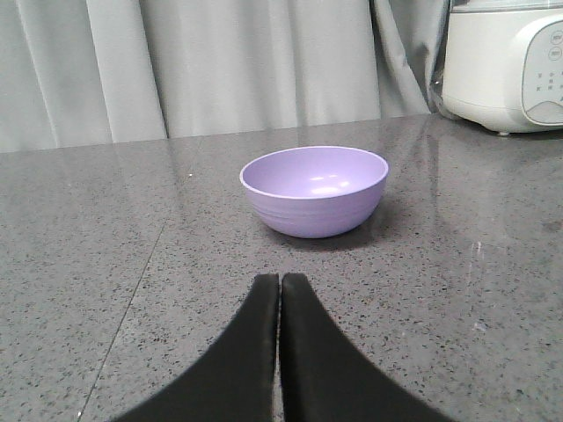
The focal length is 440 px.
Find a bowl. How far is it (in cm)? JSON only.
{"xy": [315, 189], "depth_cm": 44.9}
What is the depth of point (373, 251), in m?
0.368
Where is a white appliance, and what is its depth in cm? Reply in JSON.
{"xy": [505, 64], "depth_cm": 56.8}
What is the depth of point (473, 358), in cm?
25.3
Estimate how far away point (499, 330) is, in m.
0.272
